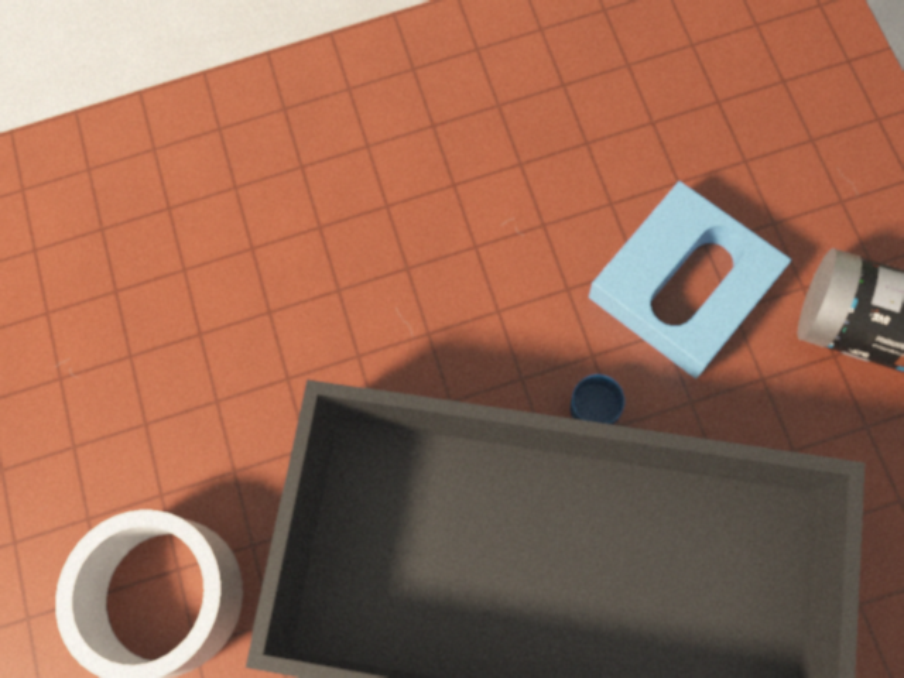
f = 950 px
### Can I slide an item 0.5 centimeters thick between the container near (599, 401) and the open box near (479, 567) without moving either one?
Yes

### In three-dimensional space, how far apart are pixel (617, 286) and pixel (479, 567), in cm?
19.1

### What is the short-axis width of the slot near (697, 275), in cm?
2.9

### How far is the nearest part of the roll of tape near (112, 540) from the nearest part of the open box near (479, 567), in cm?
3.0

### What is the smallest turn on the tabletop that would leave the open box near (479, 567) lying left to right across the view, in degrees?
9

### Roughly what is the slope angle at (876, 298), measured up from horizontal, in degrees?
8

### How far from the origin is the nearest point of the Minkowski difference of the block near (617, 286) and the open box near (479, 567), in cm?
5.4

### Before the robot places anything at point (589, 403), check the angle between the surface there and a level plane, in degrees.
0

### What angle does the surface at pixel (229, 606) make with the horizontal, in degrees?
90

